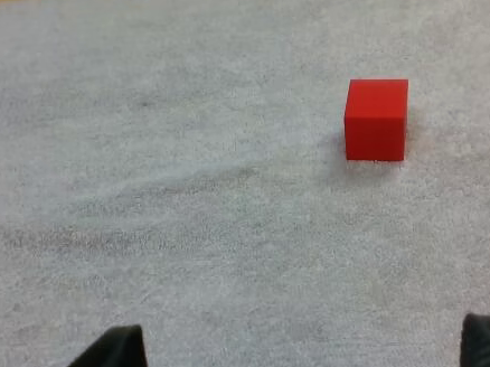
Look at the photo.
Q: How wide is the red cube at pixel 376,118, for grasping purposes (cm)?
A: 3.9cm
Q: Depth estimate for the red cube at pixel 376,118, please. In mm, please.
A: 431mm
